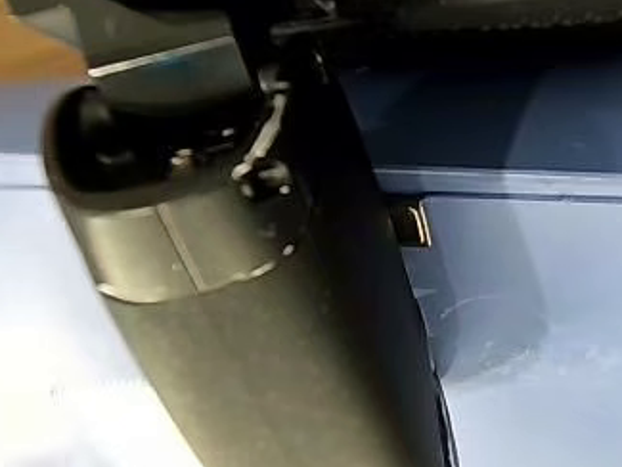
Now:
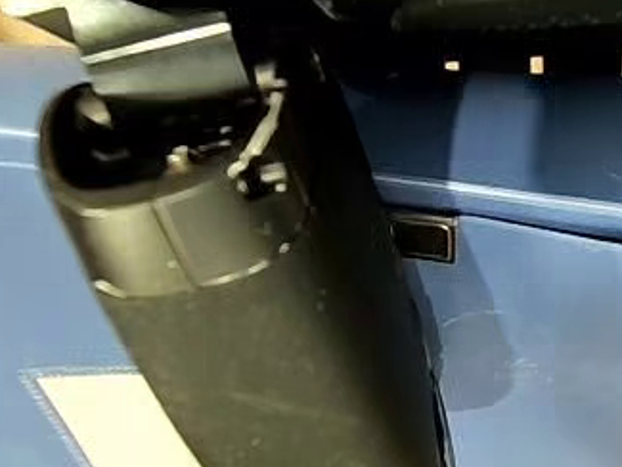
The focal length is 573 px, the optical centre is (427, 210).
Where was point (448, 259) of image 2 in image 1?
moved
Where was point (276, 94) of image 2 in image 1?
on the gripper
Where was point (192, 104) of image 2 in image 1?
on the gripper
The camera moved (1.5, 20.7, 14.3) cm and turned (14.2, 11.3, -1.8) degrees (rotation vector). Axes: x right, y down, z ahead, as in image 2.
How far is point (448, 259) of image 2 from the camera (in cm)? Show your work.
In image 1: it moved, so can't triangulate
Depth ~ 9.2 cm
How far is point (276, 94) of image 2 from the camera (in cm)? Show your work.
In image 1: it moves with the camera, so can't triangulate
Depth ~ 6.2 cm
